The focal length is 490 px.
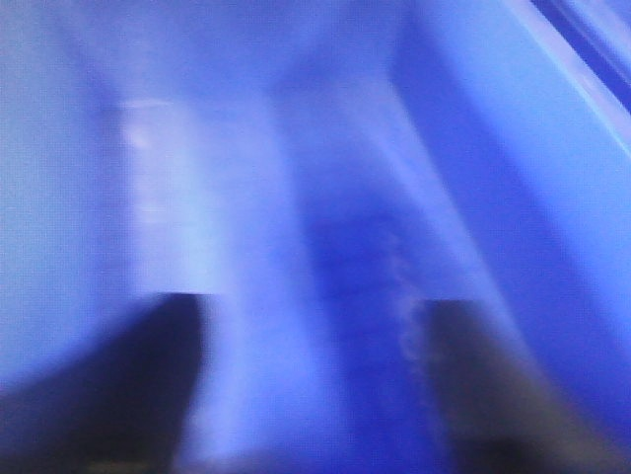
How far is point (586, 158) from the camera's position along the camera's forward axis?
0.891 feet

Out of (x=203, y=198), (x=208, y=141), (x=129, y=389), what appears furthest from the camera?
(x=208, y=141)

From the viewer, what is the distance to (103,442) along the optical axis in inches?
2.61

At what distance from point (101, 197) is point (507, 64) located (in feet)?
1.08

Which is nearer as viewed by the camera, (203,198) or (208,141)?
(203,198)

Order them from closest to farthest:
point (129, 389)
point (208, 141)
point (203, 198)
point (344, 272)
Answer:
point (129, 389) → point (344, 272) → point (203, 198) → point (208, 141)

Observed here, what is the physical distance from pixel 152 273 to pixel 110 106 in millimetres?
170

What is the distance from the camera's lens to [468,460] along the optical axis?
0.08m

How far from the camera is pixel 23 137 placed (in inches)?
11.20

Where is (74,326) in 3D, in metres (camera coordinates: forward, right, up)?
(0.310, -0.145, -0.069)

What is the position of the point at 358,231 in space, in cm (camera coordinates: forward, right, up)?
(41.3, 4.6, -1.3)

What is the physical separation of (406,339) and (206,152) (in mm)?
241

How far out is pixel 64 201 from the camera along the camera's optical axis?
0.33 metres

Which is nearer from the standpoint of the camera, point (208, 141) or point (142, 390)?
point (142, 390)

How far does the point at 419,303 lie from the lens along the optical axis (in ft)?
1.23

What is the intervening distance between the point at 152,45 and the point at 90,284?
205 millimetres

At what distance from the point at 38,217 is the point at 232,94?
237 mm

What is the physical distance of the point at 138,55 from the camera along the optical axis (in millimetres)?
418

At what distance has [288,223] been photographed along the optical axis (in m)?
0.41

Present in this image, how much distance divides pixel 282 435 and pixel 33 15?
0.33 metres

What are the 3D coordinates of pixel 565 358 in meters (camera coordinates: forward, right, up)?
(0.323, 0.171, -0.094)

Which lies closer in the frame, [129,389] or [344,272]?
[129,389]

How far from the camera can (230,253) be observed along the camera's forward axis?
0.40 meters
